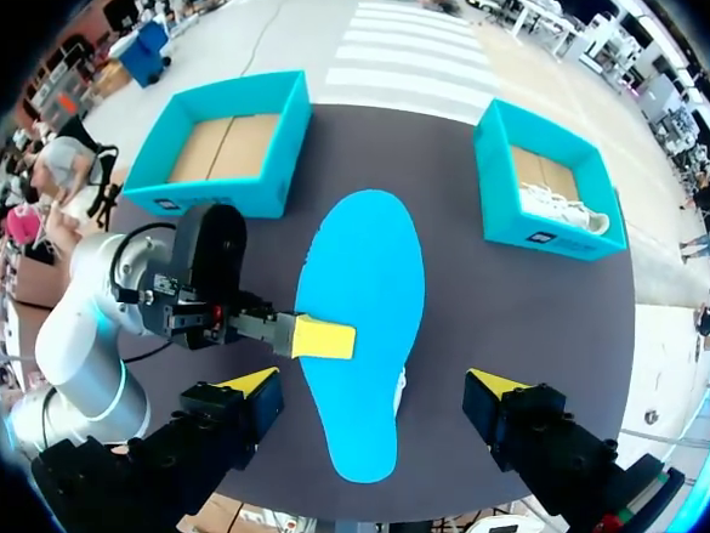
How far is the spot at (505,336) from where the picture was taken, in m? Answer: 0.435 m
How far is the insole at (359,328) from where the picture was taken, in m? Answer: 0.166 m
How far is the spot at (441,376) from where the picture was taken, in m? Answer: 0.421 m
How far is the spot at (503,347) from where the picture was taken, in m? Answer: 0.430 m
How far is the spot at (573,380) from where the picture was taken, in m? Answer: 0.405 m
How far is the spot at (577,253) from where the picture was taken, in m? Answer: 0.433 m
